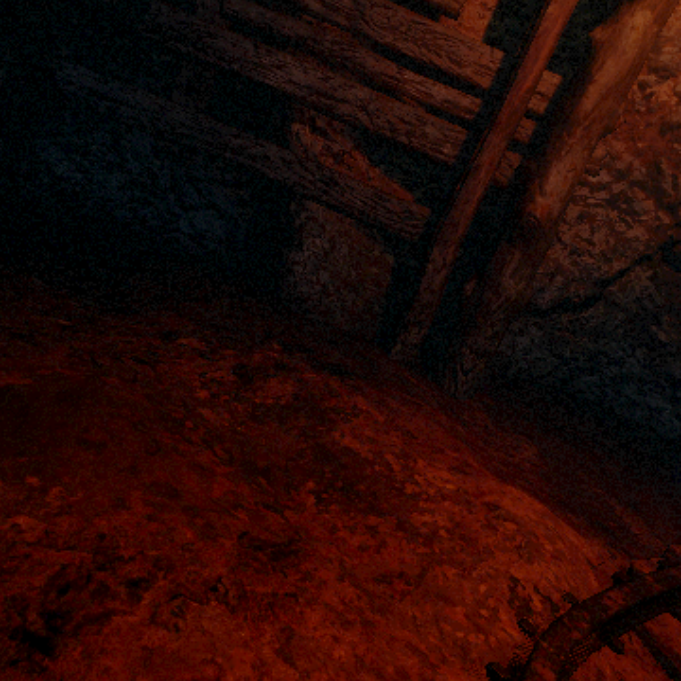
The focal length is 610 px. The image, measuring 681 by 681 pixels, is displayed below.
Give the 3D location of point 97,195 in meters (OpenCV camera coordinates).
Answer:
(-1.92, -1.14, 4.76)

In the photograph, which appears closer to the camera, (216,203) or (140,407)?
(140,407)

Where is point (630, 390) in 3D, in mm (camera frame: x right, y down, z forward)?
(2506, 438, 5266)

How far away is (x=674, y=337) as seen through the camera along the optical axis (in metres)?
5.03

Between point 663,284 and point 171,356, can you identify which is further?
point 663,284

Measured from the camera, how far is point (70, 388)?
2.05 m

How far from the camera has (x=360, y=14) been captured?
3.72 meters

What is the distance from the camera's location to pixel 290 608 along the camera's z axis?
1.55m

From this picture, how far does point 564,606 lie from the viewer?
6.80 feet

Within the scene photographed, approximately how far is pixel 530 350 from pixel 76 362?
371cm

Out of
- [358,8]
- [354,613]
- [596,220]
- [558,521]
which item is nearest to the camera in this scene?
[354,613]

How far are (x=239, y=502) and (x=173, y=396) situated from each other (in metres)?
0.62

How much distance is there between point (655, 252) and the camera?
4783 mm

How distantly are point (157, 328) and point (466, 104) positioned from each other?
235 centimetres

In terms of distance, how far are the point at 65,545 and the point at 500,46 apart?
405 cm

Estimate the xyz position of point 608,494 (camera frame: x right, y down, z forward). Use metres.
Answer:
(1.63, 0.94, 3.70)

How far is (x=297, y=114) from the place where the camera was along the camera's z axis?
4026mm

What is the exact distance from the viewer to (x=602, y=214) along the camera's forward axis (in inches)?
183

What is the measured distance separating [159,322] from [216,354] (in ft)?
1.56

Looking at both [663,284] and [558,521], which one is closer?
[558,521]

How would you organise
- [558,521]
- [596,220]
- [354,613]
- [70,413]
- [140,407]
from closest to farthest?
[354,613], [70,413], [140,407], [558,521], [596,220]

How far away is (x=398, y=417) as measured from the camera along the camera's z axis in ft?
9.60

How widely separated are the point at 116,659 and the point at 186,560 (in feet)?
1.12
